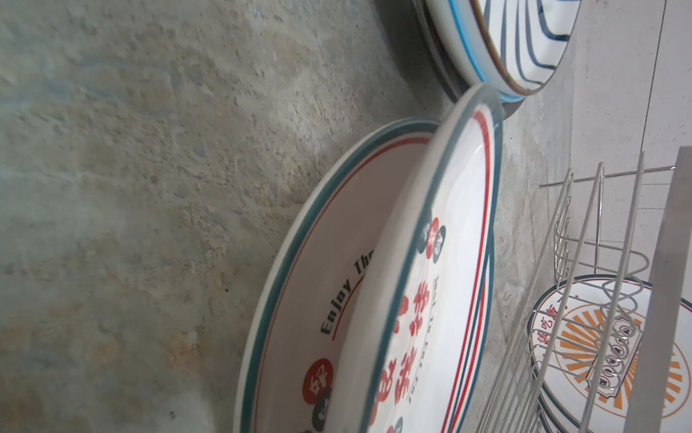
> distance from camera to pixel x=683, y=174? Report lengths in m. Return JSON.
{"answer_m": 0.30}
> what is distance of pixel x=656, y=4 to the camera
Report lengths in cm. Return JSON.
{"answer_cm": 43}
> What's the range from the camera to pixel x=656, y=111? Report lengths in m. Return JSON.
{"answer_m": 0.47}
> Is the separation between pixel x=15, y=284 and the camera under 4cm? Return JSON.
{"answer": false}
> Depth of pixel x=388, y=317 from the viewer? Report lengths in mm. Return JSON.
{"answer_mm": 70}
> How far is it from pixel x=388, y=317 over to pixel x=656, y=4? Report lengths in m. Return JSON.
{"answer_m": 0.54}
